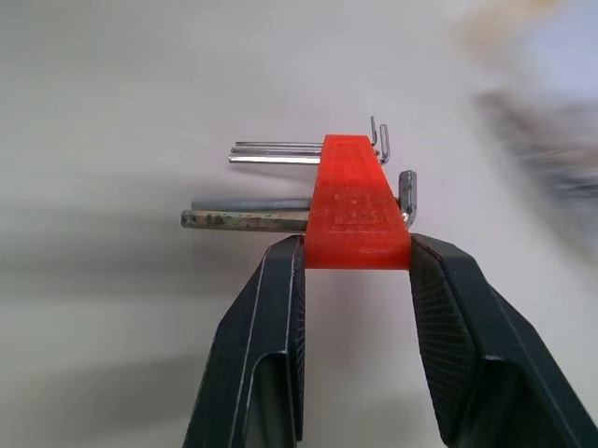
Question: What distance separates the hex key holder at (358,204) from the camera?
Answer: roughly 11 centimeters

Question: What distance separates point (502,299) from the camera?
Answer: roughly 7 centimeters

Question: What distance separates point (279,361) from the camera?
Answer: roughly 6 centimeters

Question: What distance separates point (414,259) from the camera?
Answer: roughly 9 centimeters

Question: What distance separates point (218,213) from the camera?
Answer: roughly 11 centimeters

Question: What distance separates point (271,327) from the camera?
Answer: roughly 6 centimeters

